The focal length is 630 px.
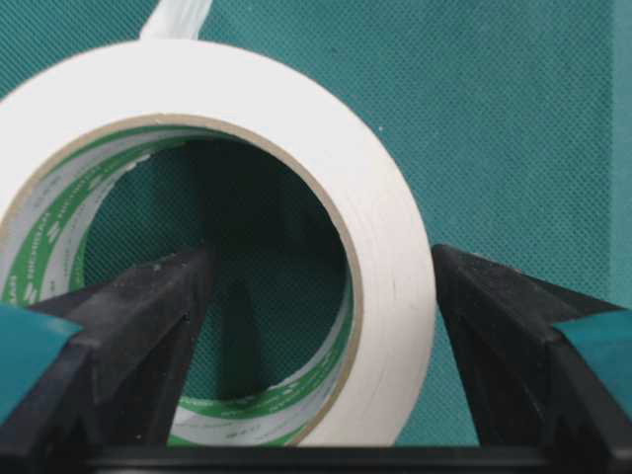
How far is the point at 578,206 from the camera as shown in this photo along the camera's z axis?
188mm

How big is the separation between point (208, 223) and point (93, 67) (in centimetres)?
6.1

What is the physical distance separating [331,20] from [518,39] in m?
0.054

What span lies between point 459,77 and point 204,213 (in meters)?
0.083

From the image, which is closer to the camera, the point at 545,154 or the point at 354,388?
the point at 354,388

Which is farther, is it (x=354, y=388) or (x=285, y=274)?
(x=285, y=274)

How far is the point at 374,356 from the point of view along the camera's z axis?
13.1cm

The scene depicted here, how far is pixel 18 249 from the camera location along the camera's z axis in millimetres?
140

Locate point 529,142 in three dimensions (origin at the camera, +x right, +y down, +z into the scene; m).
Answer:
(0.067, -0.027, 0.186)

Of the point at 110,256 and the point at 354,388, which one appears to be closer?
the point at 354,388

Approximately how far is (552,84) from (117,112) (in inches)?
4.89

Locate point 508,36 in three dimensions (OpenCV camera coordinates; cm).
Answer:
(5.8, -5.7, 18.0)

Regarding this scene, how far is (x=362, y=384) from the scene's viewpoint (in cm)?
13.1

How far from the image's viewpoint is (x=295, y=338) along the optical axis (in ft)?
0.593

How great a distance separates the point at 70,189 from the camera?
0.150m

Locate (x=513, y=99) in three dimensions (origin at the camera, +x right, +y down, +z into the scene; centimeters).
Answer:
(6.1, -3.9, 18.3)

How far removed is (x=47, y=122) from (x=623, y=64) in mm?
157

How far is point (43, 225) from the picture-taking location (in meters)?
0.148

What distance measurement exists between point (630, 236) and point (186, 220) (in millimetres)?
132

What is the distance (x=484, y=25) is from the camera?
0.180 m

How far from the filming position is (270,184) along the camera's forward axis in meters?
0.177
